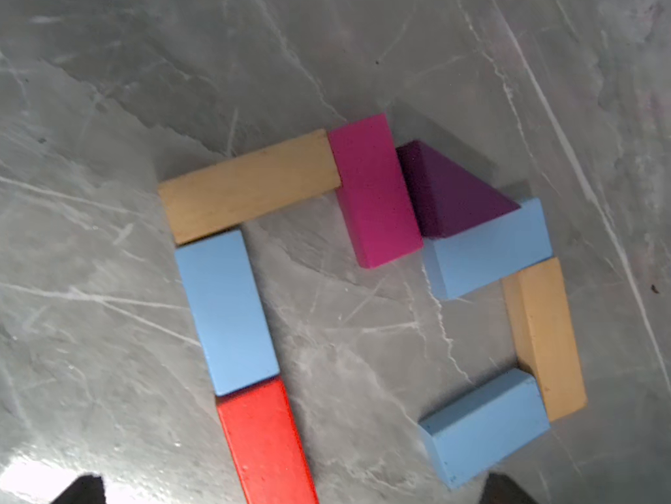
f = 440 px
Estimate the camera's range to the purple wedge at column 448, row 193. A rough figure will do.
Around 19 centimeters.
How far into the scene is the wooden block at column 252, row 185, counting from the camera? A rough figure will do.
Maybe 19 centimeters.
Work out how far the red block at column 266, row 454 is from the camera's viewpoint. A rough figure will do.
I'd say 19 centimeters.
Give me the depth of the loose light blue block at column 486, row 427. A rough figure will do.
Around 21 centimeters.
